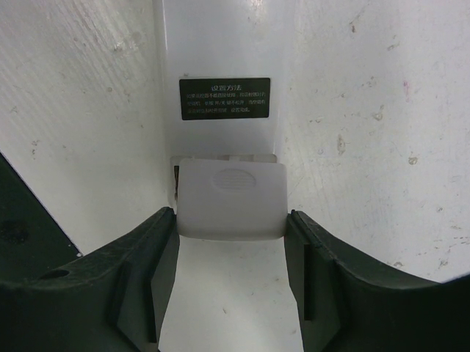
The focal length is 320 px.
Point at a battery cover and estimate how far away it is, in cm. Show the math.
Position in the image: (231, 202)
Endpoints: (175, 198), (286, 202)
Apparent span = √((286 − 175)² + (202 − 198)²) = 111 px
Actual span ≈ 4.8 cm
Distance = focal length × actual span / apparent span = 320 × 4.8 / 111 = 13.8 cm
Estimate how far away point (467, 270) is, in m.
0.223
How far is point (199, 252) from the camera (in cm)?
19.0
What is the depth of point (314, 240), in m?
0.104
